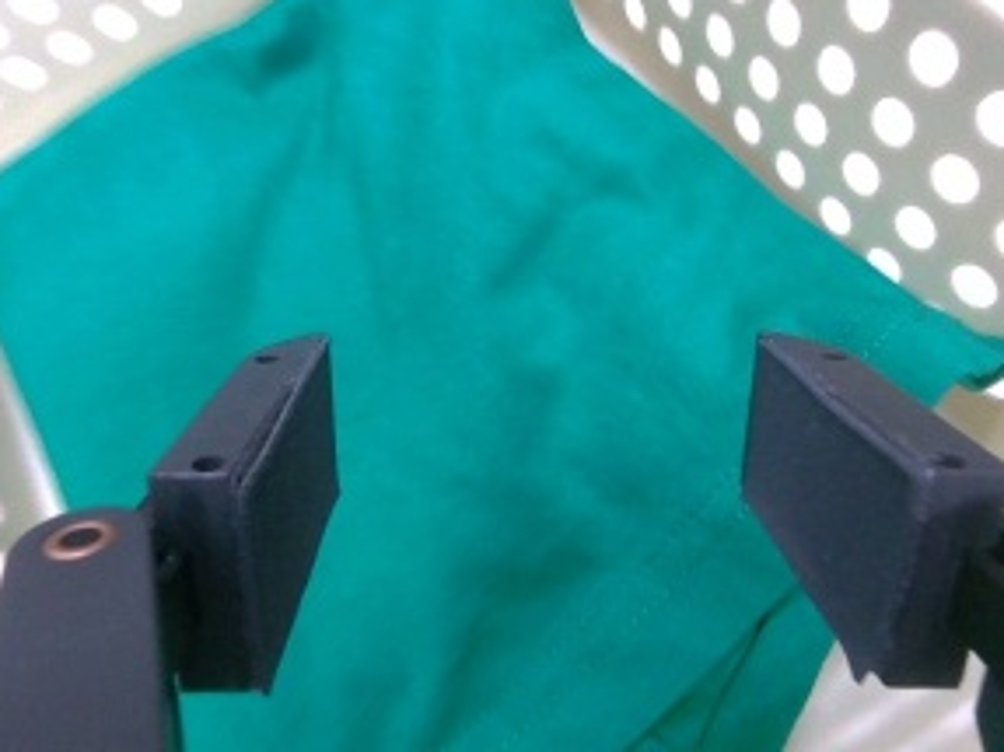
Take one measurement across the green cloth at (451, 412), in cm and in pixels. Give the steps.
True size ≈ 21.5 cm
Edge pixels: (99, 106), (796, 713)
Apparent size = √((796 − 99)² + (713 − 106)²) = 924 px
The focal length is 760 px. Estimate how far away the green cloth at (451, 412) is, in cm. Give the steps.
Distance = focal length × true size ÷ apparent size = 760 × 21.5 ÷ 924 = 17.7 cm
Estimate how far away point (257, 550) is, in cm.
7.2
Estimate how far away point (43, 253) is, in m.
0.188
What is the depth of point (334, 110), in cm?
19.6
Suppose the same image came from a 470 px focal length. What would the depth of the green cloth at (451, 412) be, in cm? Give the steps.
Distance = focal length × true size ÷ apparent size = 470 × 21.5 ÷ 924 = 10.9 cm
